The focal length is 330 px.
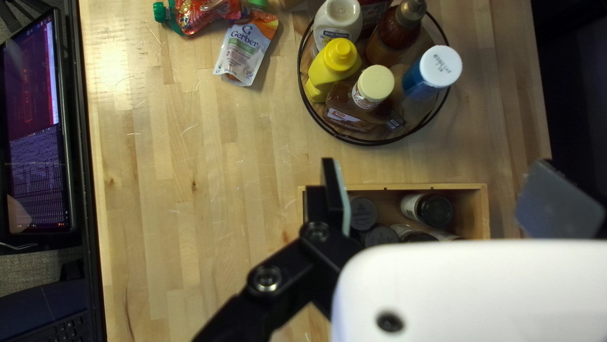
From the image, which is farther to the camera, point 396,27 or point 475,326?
point 396,27

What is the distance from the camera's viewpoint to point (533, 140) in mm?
559

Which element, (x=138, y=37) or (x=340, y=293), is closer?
(x=340, y=293)

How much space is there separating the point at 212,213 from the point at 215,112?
0.548 ft

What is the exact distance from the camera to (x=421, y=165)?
55.4 centimetres

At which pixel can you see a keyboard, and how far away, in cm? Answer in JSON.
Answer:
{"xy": [69, 326], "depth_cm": 70.8}

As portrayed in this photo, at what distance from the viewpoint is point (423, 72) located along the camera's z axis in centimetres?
32.0

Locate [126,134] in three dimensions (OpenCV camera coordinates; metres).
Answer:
(-0.281, -0.052, 0.548)

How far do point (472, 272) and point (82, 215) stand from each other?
0.60 m

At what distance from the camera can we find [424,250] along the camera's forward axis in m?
0.09

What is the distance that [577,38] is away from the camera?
67.1 cm

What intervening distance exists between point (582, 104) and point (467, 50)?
31.6 centimetres

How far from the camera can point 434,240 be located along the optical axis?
42.2 centimetres

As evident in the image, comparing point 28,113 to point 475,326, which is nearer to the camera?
point 475,326

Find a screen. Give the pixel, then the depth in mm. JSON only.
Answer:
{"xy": [35, 126], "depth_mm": 566}

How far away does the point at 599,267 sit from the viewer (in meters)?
0.08

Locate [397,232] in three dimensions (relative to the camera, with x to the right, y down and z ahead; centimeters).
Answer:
(14.3, 9.5, 47.1)

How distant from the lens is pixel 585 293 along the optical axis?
7.1cm

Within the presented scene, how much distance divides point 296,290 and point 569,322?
0.07 m
